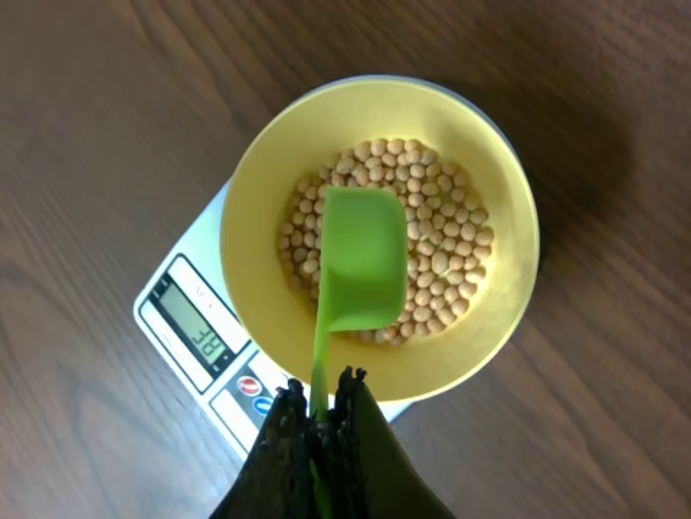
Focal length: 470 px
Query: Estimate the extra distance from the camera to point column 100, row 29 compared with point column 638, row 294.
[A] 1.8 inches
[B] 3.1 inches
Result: B
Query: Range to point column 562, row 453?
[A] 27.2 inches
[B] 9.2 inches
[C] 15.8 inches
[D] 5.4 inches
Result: B
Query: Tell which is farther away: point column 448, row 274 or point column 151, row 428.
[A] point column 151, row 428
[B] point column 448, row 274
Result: A
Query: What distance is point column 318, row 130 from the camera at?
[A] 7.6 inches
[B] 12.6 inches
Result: A
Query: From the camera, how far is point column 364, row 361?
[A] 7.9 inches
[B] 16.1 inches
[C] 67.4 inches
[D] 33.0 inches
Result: A
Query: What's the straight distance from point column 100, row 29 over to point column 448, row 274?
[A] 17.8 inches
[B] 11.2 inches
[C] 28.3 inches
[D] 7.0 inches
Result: B
